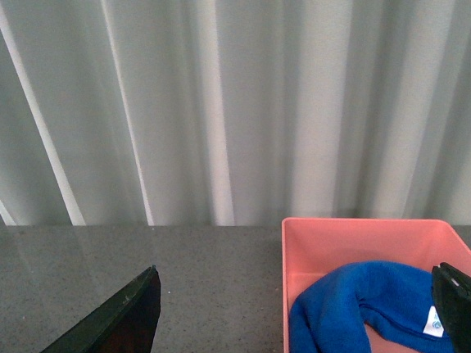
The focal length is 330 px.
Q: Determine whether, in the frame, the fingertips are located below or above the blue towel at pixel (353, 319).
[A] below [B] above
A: B
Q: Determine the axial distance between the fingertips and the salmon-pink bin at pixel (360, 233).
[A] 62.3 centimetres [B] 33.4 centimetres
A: B
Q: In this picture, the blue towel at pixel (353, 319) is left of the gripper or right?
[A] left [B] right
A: B
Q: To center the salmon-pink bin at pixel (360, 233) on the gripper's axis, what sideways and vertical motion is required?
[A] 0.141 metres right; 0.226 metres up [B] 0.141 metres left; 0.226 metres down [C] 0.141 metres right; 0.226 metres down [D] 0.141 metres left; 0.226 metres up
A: C
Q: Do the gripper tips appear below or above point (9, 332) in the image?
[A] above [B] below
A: A
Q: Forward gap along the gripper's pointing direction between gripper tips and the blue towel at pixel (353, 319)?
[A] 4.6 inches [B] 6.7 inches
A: B
